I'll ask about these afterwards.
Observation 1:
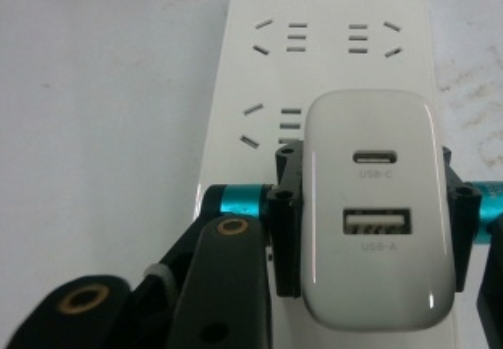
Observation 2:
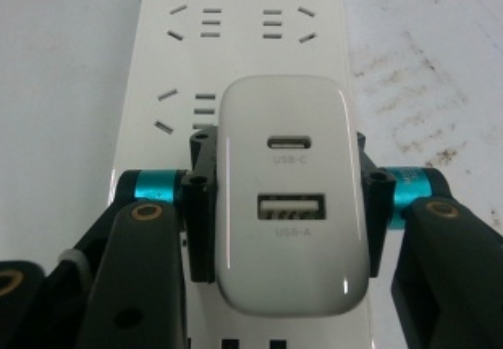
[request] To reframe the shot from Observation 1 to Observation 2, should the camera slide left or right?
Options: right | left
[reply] right
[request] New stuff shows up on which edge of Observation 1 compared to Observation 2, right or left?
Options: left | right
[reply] left
